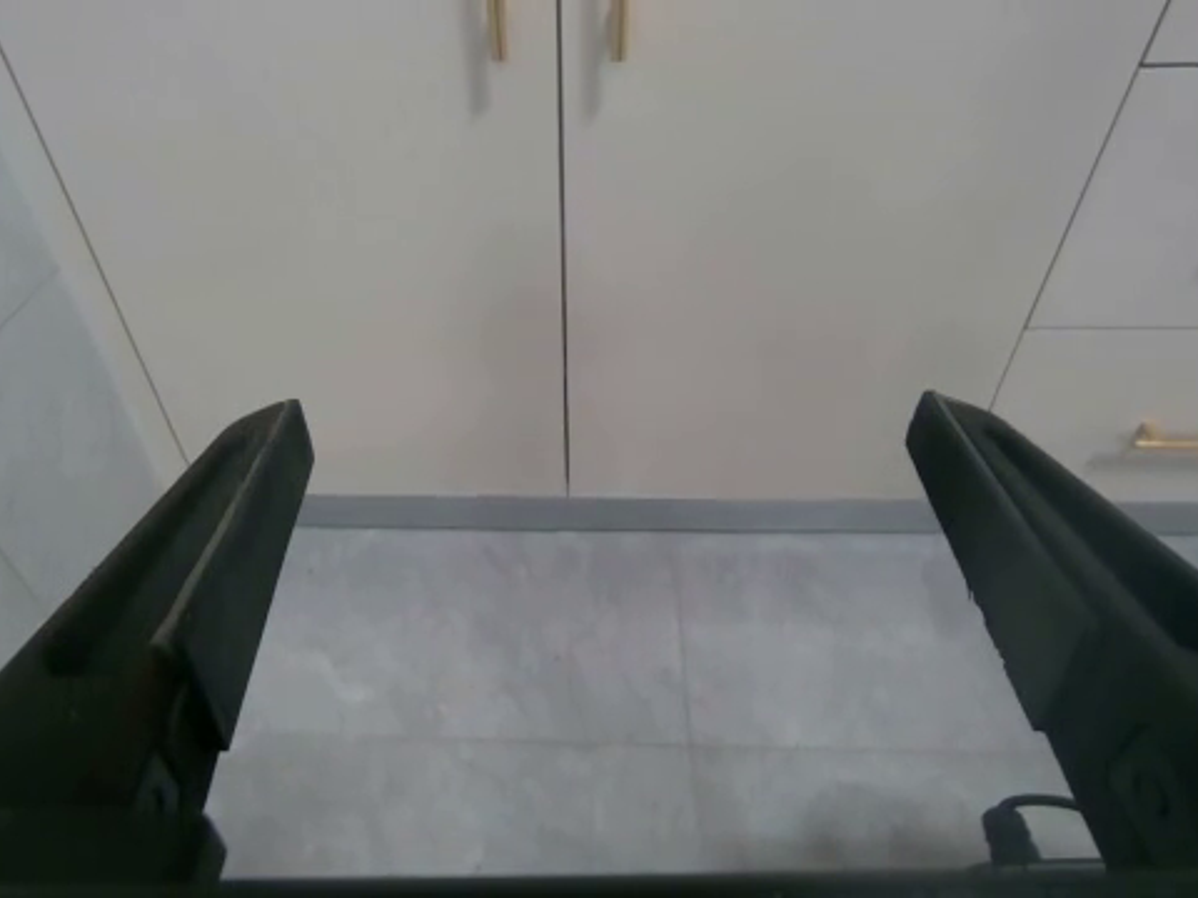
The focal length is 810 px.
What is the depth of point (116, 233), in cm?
69.4
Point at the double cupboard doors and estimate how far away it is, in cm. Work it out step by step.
Pixel: (385, 253)
Edges: (93, 249), (1054, 249)
Size in pixels = 1054 − 93 = 961 px
Real size ≈ 83.4 cm
Distance from the camera = focal length × real size / size in pixels = 810 × 83.4 / 961 = 70.3 cm
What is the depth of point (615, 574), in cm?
97.3
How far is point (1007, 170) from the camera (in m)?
0.65
